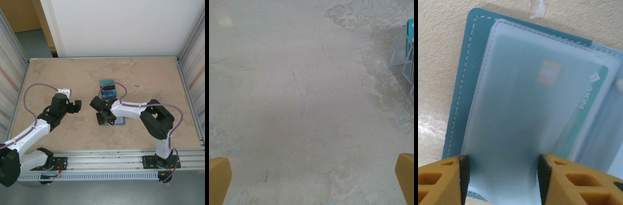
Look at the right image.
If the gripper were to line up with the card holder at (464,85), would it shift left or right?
left
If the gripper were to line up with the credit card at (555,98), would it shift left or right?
right
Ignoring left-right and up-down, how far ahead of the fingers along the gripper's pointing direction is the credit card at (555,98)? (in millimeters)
7 millimeters
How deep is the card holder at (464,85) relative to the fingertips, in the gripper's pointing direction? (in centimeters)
1.3 centimeters
